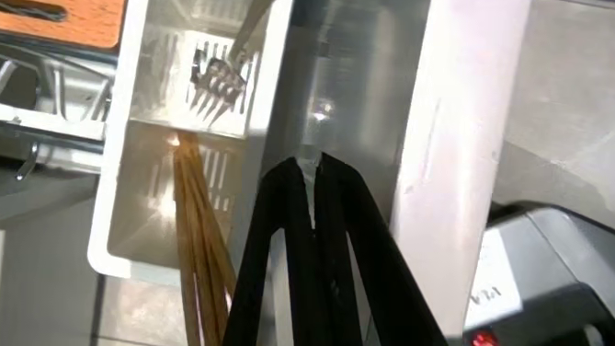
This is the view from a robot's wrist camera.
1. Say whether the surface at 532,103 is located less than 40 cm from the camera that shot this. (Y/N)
N.
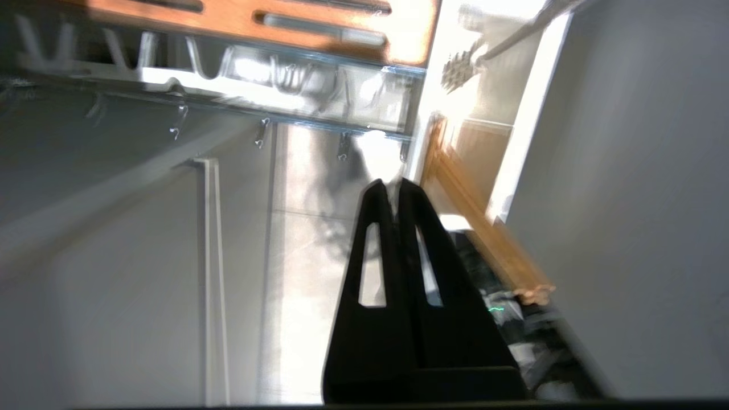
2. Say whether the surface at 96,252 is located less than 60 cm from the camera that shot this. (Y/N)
Y.
